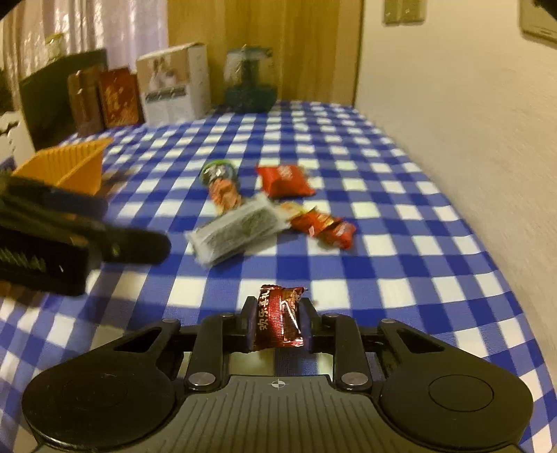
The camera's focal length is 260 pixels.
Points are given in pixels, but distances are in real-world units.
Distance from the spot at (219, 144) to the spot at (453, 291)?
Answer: 40.5 centimetres.
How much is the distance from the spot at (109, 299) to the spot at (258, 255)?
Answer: 13.8 centimetres.
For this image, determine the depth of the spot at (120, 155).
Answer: 42.1 centimetres.
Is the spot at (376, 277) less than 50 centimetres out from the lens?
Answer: Yes.
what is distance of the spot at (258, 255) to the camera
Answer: 22.5 centimetres.
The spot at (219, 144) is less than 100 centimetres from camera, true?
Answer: Yes.
